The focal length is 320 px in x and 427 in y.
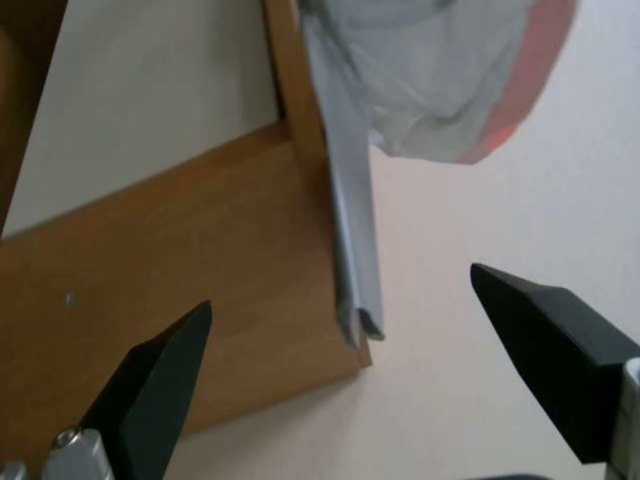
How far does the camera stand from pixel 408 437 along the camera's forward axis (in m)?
0.376

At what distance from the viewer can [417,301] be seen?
433mm

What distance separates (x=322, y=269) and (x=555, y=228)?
0.380 meters

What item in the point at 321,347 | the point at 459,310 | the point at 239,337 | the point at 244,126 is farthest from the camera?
the point at 459,310

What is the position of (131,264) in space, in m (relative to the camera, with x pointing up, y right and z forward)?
(-0.009, -0.106, 0.180)

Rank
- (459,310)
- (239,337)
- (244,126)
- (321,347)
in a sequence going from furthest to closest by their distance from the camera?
(459,310)
(321,347)
(239,337)
(244,126)

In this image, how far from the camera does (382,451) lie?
376 mm

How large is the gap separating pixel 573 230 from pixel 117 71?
1.694ft

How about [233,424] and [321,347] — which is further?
[233,424]

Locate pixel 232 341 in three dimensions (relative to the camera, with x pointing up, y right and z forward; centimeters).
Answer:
(-6.1, -7.4, 27.0)

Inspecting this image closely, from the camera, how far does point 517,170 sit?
475 millimetres

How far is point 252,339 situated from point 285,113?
17.4 centimetres

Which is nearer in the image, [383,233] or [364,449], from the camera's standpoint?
[364,449]

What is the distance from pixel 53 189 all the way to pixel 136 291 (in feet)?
0.202

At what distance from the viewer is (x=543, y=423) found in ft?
1.167

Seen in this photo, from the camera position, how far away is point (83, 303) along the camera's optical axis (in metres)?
0.196

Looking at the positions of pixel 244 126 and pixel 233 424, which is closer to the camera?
pixel 244 126

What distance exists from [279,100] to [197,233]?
71 millimetres

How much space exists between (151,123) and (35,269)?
0.087 metres

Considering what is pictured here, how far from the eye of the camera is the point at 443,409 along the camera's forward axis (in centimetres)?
37.9

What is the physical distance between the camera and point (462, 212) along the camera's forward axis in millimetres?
468

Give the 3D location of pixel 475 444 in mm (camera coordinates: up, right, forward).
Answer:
(-169, 173, 360)

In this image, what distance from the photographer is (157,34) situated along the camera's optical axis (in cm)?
17.5
